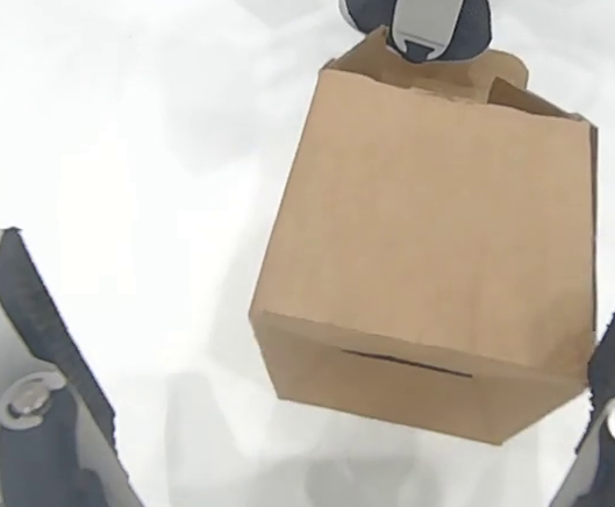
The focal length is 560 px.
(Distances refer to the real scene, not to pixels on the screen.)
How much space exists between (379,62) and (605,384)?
0.146 meters

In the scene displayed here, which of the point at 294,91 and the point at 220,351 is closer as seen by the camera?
the point at 220,351

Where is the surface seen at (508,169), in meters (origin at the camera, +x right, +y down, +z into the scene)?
(0.054, -0.023, 0.147)

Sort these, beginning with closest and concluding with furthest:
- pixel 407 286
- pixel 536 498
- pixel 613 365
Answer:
pixel 613 365 < pixel 407 286 < pixel 536 498

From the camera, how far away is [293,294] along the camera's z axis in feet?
0.430

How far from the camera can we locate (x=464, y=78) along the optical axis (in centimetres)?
21.0

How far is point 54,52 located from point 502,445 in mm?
272

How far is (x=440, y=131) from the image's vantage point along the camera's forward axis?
0.153m

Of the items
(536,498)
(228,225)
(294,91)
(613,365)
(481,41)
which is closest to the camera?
(613,365)

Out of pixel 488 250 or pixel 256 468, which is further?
pixel 256 468

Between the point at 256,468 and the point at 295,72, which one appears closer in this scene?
the point at 256,468

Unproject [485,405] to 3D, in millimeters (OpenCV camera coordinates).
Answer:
(50, 43, 154)

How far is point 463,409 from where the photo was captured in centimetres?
16.3

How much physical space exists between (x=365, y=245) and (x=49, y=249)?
15.0 centimetres

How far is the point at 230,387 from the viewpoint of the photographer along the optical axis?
0.202 metres

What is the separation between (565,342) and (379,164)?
0.211ft

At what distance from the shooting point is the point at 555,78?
0.272 m

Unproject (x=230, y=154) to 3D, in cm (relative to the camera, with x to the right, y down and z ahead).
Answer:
(-3.4, -4.4, 25.1)

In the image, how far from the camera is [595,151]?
0.151 meters

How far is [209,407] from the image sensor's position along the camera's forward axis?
198 millimetres

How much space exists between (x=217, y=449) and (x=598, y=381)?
131mm

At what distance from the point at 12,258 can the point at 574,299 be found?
122 millimetres

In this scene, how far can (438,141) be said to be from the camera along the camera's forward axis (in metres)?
0.151
